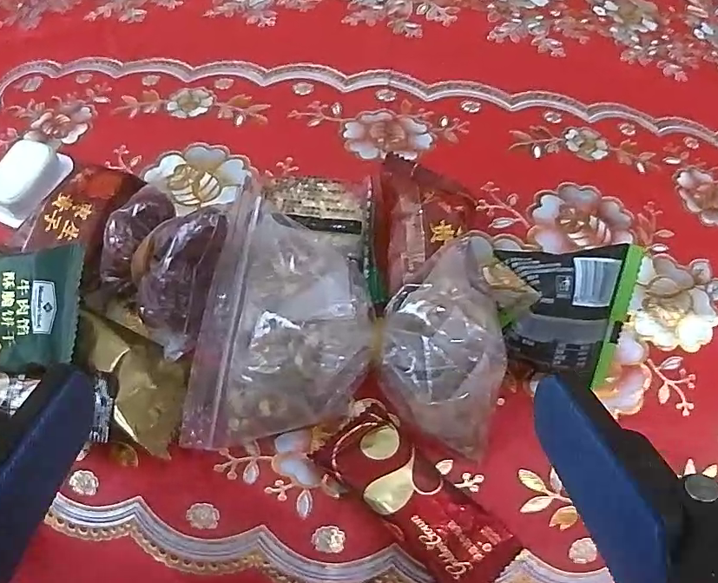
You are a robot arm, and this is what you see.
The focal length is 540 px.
Measured from the camera, the black-green packet at (569, 304) is 19 centimetres away.
Seen from the camera, the red chocolate bar at (424, 513) lies at a depth of 18 centimetres.
Along the camera's viewing axis, point (233, 100) is 29 centimetres out.
Point (115, 546) sits 18 centimetres from the camera.
